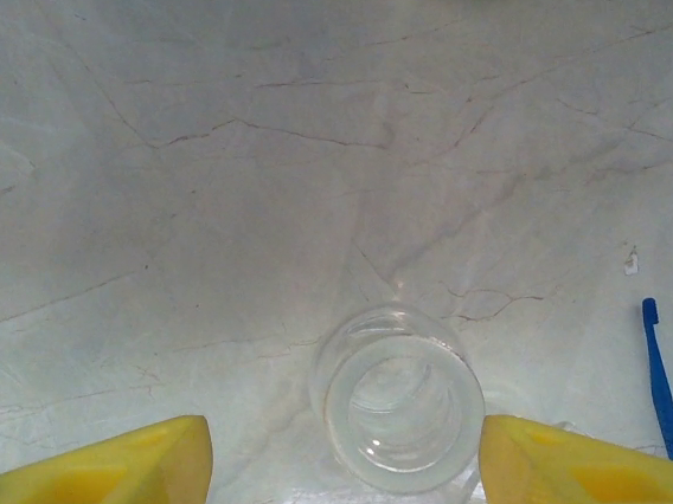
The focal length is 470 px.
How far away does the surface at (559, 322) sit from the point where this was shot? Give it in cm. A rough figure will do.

Roughly 17 cm

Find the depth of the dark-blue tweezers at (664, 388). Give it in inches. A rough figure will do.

Roughly 7 in

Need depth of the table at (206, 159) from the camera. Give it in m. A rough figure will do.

Roughly 0.18 m

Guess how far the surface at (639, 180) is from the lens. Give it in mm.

Roughly 178 mm

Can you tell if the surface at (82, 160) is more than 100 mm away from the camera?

Yes

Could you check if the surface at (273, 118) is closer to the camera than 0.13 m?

No

